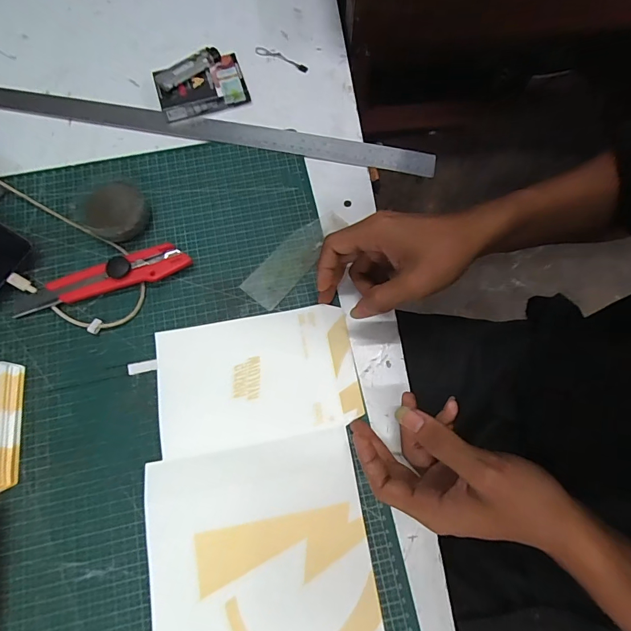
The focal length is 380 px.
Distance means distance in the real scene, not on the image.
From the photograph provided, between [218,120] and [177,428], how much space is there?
1.123 ft

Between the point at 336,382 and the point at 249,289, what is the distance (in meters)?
0.125

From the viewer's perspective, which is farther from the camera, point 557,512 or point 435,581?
point 435,581

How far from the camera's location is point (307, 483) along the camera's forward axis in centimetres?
32.1

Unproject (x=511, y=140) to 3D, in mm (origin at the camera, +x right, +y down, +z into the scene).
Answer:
(600, -537, 1174)

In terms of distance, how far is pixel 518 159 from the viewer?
1.202 meters

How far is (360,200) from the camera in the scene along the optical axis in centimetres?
41.3

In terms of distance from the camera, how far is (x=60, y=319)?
369 mm

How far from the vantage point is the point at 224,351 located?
0.354 m

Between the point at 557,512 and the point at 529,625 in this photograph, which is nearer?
the point at 557,512

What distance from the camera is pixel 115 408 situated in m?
0.344

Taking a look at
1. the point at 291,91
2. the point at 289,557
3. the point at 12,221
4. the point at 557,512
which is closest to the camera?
the point at 557,512

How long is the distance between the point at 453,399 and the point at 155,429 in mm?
255

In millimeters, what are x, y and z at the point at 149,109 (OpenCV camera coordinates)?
(-195, -242, 449)

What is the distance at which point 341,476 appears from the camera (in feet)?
1.061

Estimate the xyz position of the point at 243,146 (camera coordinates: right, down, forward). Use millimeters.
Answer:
(-81, -190, 429)

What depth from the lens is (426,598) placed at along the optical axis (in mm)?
305

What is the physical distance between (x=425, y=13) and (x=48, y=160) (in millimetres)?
463

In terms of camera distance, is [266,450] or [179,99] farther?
[179,99]

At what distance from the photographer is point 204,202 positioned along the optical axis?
409 mm

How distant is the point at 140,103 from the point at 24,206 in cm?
17.7

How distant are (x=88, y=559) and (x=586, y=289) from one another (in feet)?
4.130

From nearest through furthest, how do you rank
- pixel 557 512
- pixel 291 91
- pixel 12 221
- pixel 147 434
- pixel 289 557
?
pixel 557 512
pixel 289 557
pixel 147 434
pixel 12 221
pixel 291 91
